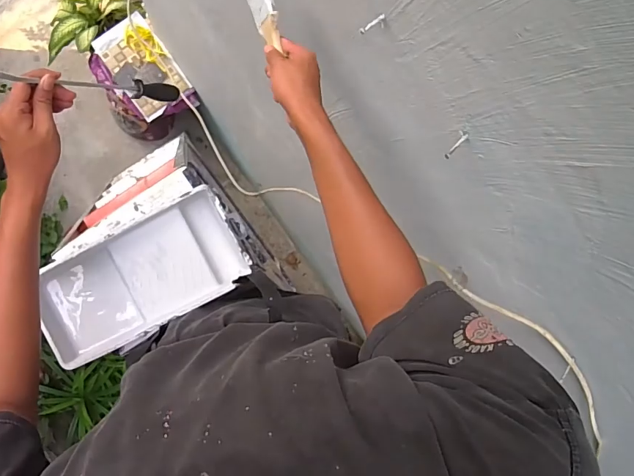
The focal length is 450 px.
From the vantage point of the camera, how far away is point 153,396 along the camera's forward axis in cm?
31.7

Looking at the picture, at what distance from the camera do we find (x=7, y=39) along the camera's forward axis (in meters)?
2.27

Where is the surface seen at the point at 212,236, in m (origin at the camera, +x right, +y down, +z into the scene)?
(-0.161, -0.002, 0.689)

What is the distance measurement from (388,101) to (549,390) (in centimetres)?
48.2

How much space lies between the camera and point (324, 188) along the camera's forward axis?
52.6 centimetres

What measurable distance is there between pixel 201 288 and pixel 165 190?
6.56 inches

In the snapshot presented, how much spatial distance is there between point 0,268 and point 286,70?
0.41m

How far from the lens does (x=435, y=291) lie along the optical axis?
408 mm

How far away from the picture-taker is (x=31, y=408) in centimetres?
37.7

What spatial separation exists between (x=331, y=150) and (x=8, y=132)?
14.00 inches

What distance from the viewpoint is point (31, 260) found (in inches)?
16.17

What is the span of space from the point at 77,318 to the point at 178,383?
446mm

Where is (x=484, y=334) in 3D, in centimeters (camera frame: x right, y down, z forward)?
(13.1, 7.3, 32.6)

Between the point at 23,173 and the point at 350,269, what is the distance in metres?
0.37

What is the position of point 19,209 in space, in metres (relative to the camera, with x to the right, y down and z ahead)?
(-0.304, -0.028, 0.393)

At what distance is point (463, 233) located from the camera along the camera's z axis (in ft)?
2.27

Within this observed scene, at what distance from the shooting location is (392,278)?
49.3 centimetres

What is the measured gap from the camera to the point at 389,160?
0.77 metres
